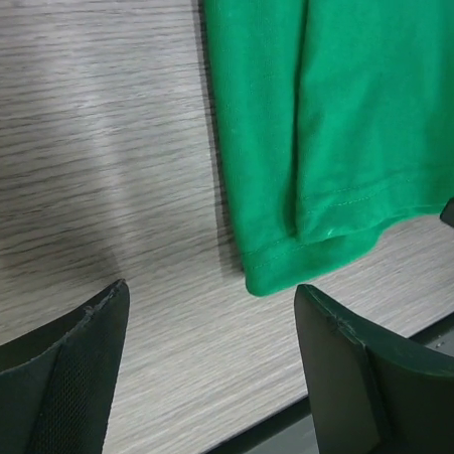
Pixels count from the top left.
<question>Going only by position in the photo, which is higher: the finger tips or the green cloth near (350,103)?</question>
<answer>the green cloth near (350,103)</answer>
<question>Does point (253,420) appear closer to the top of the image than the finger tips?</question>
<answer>no</answer>
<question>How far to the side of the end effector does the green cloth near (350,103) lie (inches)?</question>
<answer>2.3 inches to the right</answer>
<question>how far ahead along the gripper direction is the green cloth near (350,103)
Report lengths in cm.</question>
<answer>around 7.2 centimeters</answer>
